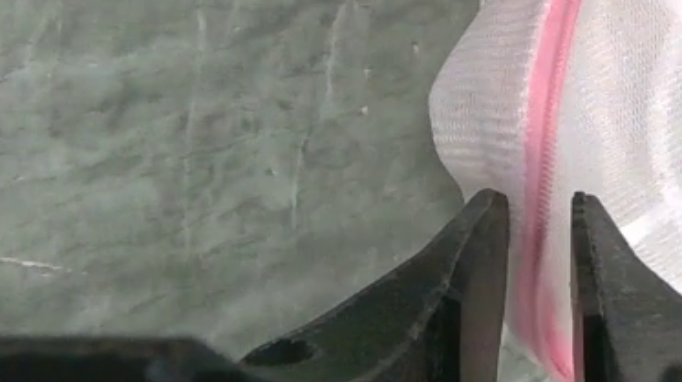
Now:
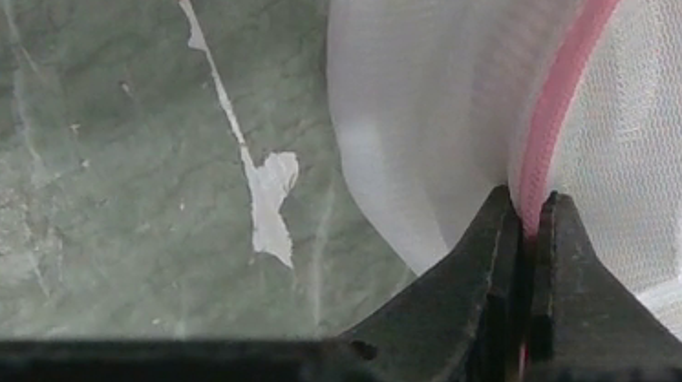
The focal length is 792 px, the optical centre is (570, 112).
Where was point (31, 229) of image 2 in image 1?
[303, 158]
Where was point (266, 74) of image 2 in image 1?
hidden
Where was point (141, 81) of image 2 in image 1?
[429, 46]
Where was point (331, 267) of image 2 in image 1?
hidden
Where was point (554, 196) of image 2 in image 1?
moved
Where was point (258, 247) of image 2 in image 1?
hidden
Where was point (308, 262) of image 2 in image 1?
hidden
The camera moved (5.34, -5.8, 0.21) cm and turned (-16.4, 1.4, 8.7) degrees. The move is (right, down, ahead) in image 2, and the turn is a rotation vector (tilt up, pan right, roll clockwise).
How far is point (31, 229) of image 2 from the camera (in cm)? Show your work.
Same point in image 1: (303, 158)
Lens distortion: small
Corrected for the turn = (303, 158) rotated by (16.4, -1.4, -8.7) degrees = (269, -28)
Disparity in y = -28 - 229 = -257 px
Pixels from centre = -28 - 112 = -140 px
Depth = (focal length · move down - pixels from centre · move ahead) / disparity = (792 · (-5.8) - (-140) · 0.21) / (-257) = (-4593.6 - (-29.4)) / (-257) = -4564.2 / (-257) = 17.8 cm
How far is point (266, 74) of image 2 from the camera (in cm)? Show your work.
Same point in image 1: hidden, so can't triangulate
Depth ≈ 20.0 cm
